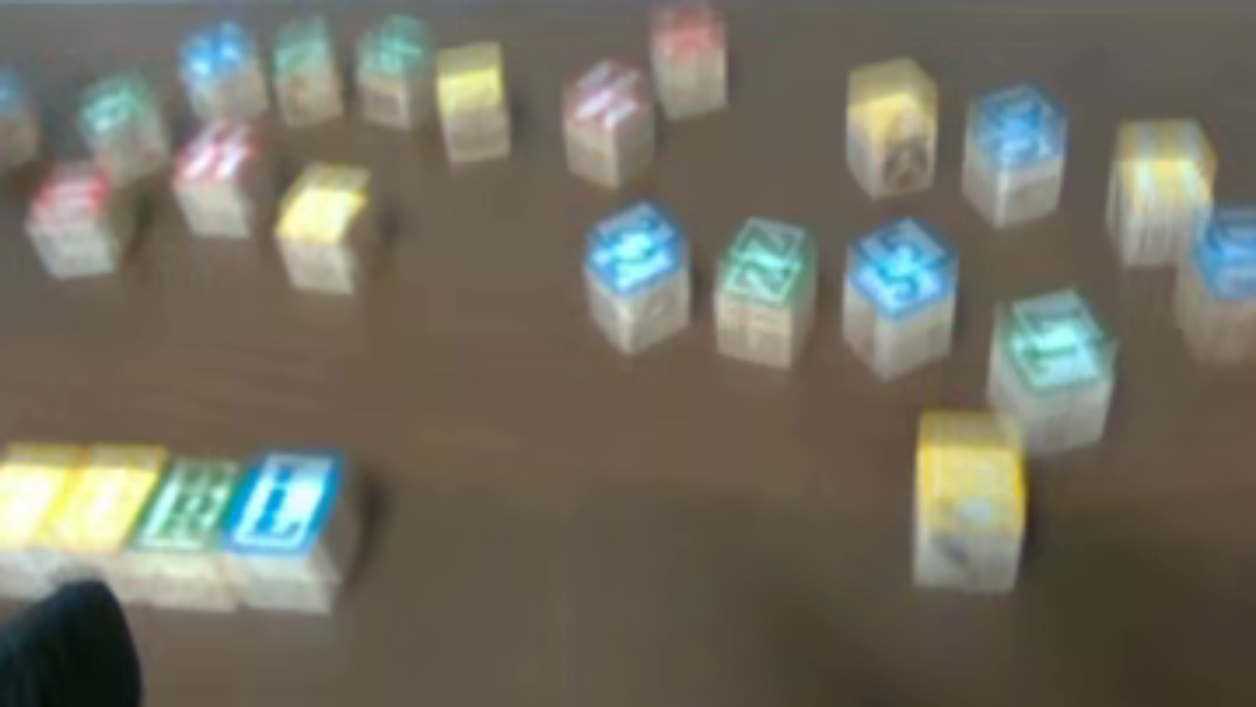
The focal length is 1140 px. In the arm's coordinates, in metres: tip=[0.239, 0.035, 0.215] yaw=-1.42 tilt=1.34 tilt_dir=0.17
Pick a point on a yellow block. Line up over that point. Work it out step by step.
Yellow block: pixel (15, 498)
Where the gripper would land: below the picture
Error right in the picture ~ -0.226 m
Error up in the picture ~ 0.178 m
Picture right, in the arm's axes = (cos(yaw), sin(yaw)) = (cos(-1.42), sin(-1.42)) = (0.150, -0.989)
Picture up, in the arm's axes = (-sin(yaw), cos(yaw)) = (0.989, 0.150)
Move = error right * picture right + error up * picture up = -0.226 * (0.150, -0.989) + 0.178 * (0.989, 0.150) = (0.142, 0.250) m
Goal = tip + move = (0.239, 0.035) + (0.142, 0.250) = (0.381, 0.285) m
Length of the move = sqrt(0.142**2 + 0.250**2) = 0.288 m
Lined up to begin with (within 0.02 m)? 0.288 >= 0.02, so no
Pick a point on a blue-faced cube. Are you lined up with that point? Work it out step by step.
Blue-faced cube: pixel (1243, 267)
Where the gripper would land: below the picture
Error right in the picture ~ 0.188 m
Error up in the picture ~ 0.253 m
Picture right, in the arm's axes = (cos(yaw), sin(yaw)) = (cos(-1.42), sin(-1.42)) = (0.150, -0.989)
Picture up, in the arm's axes = (-sin(yaw), cos(yaw)) = (0.989, 0.150)
Move = error right * picture right + error up * picture up = 0.188 * (0.150, -0.989) + 0.253 * (0.989, 0.150) = (0.278, -0.148) m
Goal = tip + move = (0.239, 0.035) + (0.278, -0.148) = (0.517, -0.113) m
Length of the move = sqrt(0.278**2 + (-0.148)**2) = 0.315 m
Lined up (within 0.02 m)? 0.315 >= 0.02, so no
